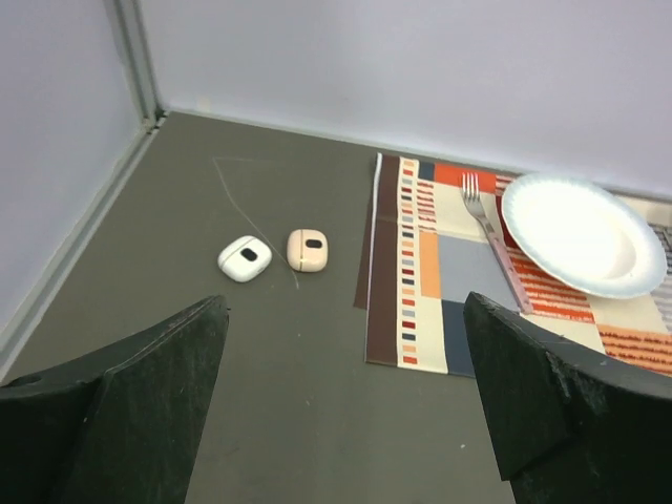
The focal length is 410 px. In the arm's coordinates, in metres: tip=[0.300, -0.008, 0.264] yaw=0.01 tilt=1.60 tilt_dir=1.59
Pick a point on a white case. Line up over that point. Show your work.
White case: pixel (244, 258)
Going straight down, the gripper lands at: (299, 477)
Offset right in the picture ≈ -0.076 m
Offset up in the picture ≈ 0.198 m
Picture right, in the arm's axes = (cos(yaw), sin(yaw)) = (cos(0.01), sin(0.01)) = (1.000, 0.010)
Picture up, in the arm's axes = (-sin(yaw), cos(yaw)) = (-0.010, 1.000)
Move = offset right * picture right + offset up * picture up = -0.076 * (1.000, 0.010) + 0.198 * (-0.010, 1.000) = (-0.078, 0.197) m
Goal = tip + move = (0.300, -0.008) + (-0.078, 0.197) = (0.222, 0.189) m
Distance to move = sqrt((-0.078)^2 + 0.197^2) = 0.212 m
Lined up before moving (within 0.02 m)? 0.212 >= 0.02, so no
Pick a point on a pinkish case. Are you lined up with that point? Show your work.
Pinkish case: pixel (307, 250)
Going straight down, the gripper lands at: (299, 477)
Offset right in the picture ≈ -0.011 m
Offset up in the picture ≈ 0.218 m
Picture right, in the arm's axes = (cos(yaw), sin(yaw)) = (cos(0.01), sin(0.01)) = (1.000, 0.010)
Picture up, in the arm's axes = (-sin(yaw), cos(yaw)) = (-0.010, 1.000)
Move = offset right * picture right + offset up * picture up = -0.011 * (1.000, 0.010) + 0.218 * (-0.010, 1.000) = (-0.013, 0.218) m
Goal = tip + move = (0.300, -0.008) + (-0.013, 0.218) = (0.287, 0.210) m
Distance to move = sqrt((-0.013)^2 + 0.218^2) = 0.218 m
Lined up (within 0.02 m)? 0.218 >= 0.02, so no
